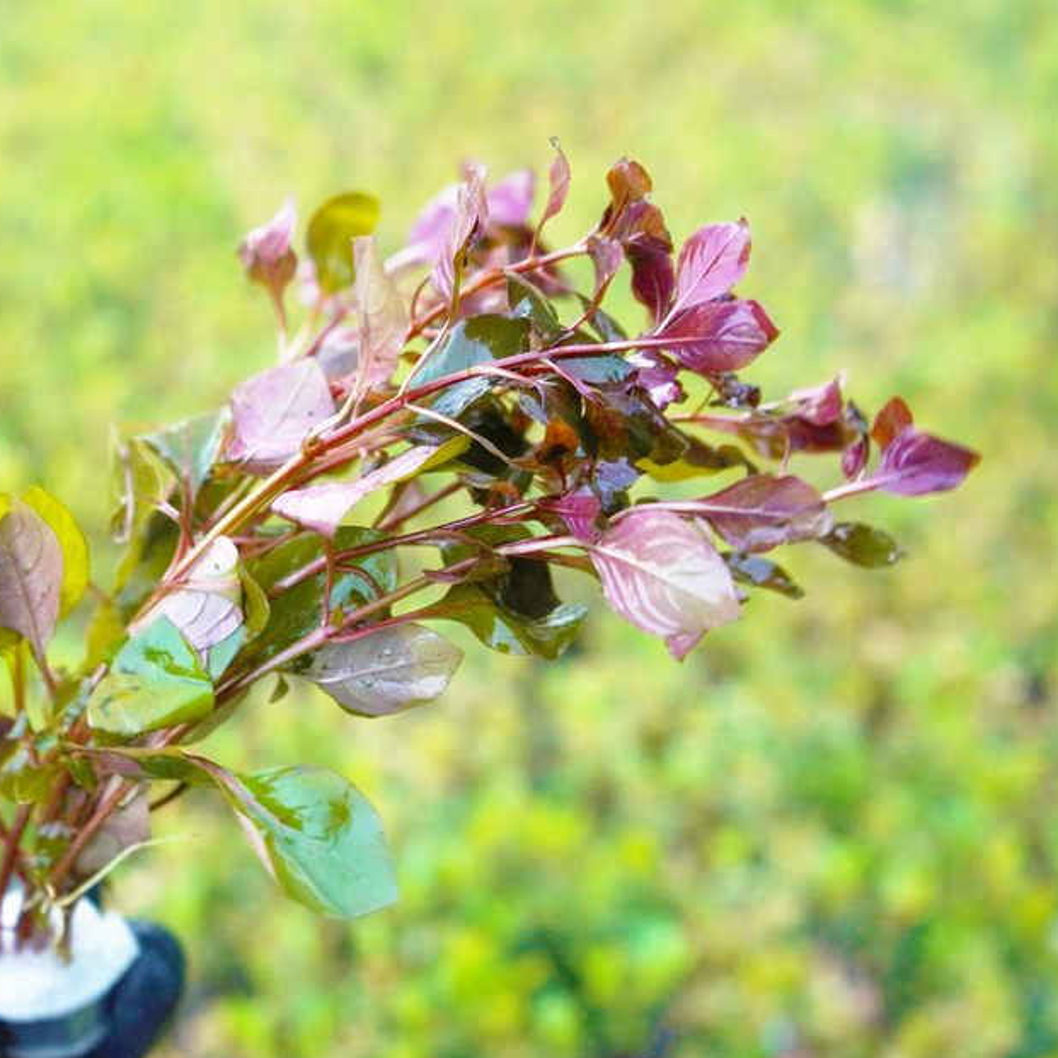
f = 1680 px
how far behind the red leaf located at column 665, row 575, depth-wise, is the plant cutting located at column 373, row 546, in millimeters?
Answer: 37 millimeters
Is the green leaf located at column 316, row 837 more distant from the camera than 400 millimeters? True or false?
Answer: false
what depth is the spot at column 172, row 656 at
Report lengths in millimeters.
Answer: 255 millimeters
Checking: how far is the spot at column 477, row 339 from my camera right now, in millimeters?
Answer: 254 millimeters
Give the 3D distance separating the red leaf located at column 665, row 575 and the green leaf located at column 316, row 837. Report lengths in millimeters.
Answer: 66 millimeters
